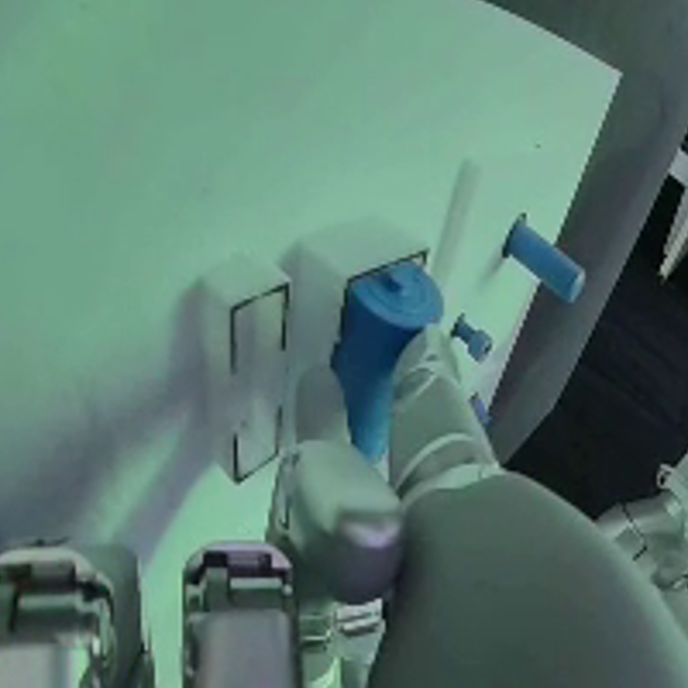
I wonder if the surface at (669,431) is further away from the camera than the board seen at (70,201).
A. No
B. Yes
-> B
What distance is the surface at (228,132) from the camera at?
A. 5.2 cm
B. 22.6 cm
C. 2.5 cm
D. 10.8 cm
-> D
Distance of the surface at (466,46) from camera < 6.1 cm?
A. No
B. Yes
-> A
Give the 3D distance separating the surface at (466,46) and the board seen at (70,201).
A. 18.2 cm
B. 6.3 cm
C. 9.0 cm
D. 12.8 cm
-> D
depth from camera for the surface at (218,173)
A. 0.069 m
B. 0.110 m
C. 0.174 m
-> B
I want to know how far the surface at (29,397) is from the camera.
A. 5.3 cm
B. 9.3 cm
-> B
